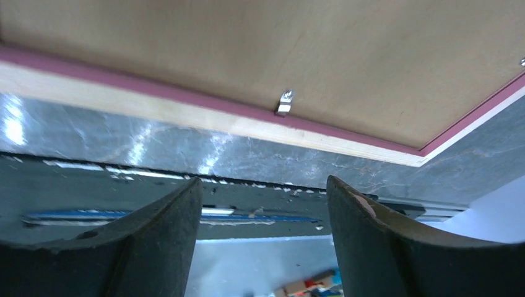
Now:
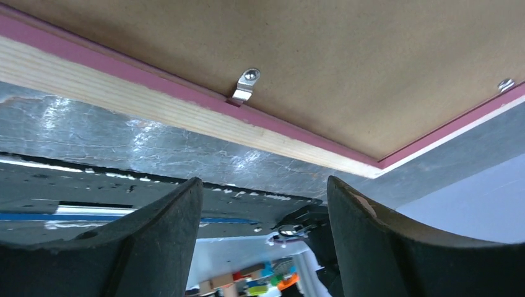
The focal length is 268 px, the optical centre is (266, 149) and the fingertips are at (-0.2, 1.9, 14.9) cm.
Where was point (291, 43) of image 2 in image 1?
[312, 68]
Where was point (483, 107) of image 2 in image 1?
[513, 85]
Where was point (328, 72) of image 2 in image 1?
[344, 83]
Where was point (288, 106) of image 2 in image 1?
[320, 112]
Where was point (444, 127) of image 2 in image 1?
[477, 109]
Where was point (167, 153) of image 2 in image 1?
[238, 160]
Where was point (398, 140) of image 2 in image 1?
[432, 127]
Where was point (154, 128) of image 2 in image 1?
[228, 141]
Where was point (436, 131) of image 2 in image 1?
[469, 114]
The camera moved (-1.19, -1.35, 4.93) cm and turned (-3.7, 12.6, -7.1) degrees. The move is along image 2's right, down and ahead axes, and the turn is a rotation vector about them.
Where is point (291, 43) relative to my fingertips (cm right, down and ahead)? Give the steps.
Match in image 1: (312, 68)
Lens distortion: small
With the camera's turn undone = (312, 68) rotated by (3.7, -12.6, 7.1) degrees = (264, 53)
Shift in x = 264 − 291 = -27 px
Pixels from centre = 264 − 266 = -2 px
Depth = (focal length × move right − pixels from centre × move ahead) / shift = (268 × (-1.19) − (-2) × 4.93) / (-27) = (-318.92 − (-9.86)) / (-27) = -309.06 / (-27) = 11.4 cm
Right of the camera = (x − centre x) × depth / focal length = (291 − 266) × 11.4 / 268 = 1.1 cm
Down from the camera = (y − centre y) × depth / focal length = (43 − 149) × 11.4 / 268 = -4.5 cm
Offset = (right, down, depth) − fingertips = (1.1, -4.5, 11.4) − (-0.2, 1.9, 14.9) = (1.3, -6.4, -3.5) cm
Between the fingers? no
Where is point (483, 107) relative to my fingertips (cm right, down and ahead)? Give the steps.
Match in image 1: (513, 85)
Lens distortion: small
With the camera's turn undone = (513, 85) rotated by (3.7, -12.6, 7.1) degrees = (429, 101)
Shift in x = 429 − 483 = -54 px
Pixels from centre = 429 − 266 = 163 px
Depth = (focal length × move right − pixels from centre × move ahead) / shift = (268 × (-1.19) − 163 × 4.93) / (-54) = (-318.92 − 803.59) / (-54) = -1122.51 / (-54) = 20.8 cm
Right of the camera = (x − centre x) × depth / focal length = (483 − 266) × 20.8 / 268 = 16.8 cm
Down from the camera = (y − centre y) × depth / focal length = (107 − 149) × 20.8 / 268 = -3.3 cm
Offset = (right, down, depth) − fingertips = (16.8, -3.3, 20.8) − (-0.2, 1.9, 14.9) = (17.0, -5.2, 5.9) cm
Between the fingers? no
